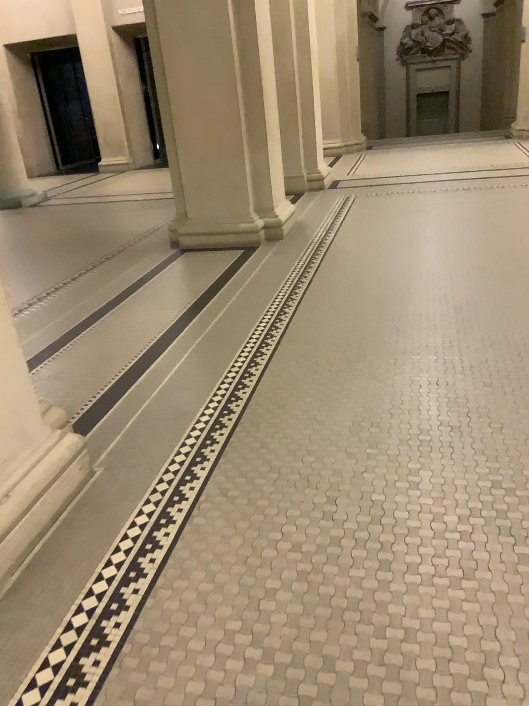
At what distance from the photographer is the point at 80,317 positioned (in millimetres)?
4121

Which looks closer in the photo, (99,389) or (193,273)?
(99,389)

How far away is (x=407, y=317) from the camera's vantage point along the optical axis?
349cm

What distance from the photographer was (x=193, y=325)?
3766 mm

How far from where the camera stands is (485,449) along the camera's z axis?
222 centimetres

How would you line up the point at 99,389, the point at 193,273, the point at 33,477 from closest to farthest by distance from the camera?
the point at 33,477 < the point at 99,389 < the point at 193,273

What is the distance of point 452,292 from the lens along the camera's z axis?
379 cm

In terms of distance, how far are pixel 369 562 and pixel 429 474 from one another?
1.61 feet

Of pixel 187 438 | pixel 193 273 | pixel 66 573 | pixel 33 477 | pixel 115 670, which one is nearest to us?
pixel 115 670

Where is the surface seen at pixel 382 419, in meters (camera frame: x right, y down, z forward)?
(0.51, 0.32, 2.50)

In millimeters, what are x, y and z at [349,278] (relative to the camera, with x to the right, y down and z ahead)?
(628, -483, 4250)

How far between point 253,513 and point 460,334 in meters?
1.73

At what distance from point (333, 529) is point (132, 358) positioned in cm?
182

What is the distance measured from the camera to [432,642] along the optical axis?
4.95 feet

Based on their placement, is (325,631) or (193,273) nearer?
(325,631)

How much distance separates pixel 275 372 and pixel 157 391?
609 millimetres

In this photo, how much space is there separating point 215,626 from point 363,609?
16.3 inches

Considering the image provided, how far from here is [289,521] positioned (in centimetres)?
198

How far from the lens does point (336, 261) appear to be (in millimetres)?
4660

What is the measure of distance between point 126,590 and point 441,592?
0.92 m

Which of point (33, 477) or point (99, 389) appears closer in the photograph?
point (33, 477)

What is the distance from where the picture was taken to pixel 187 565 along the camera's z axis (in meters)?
1.84

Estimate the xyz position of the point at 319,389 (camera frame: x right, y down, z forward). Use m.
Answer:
(0.27, 0.21, 2.81)
